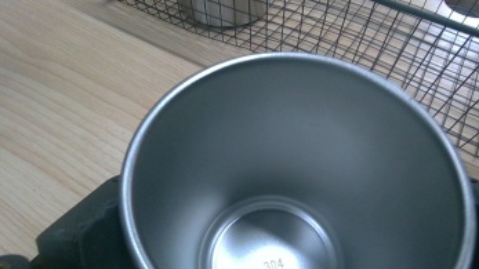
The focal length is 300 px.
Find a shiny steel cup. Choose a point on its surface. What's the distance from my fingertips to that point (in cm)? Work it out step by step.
Where the fingertips would meet: pixel (284, 182), depth ≈ 11.2 cm
Shiny steel cup: pixel (300, 171), depth ≈ 11.0 cm
Forward = object depth - fingertip depth = 11.0 - 11.2 = -0.2 cm
Right of the fingertips ≈ 0.6 cm
Down from the fingertips ≈ -0.4 cm
Straight-line distance = √(forward² + right² + down²) = √((-0.2)² + 0.6² + (-0.4)²) = 0.7 cm
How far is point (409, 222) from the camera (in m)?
0.083
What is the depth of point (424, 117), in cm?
7.8
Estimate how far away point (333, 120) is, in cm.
9.4
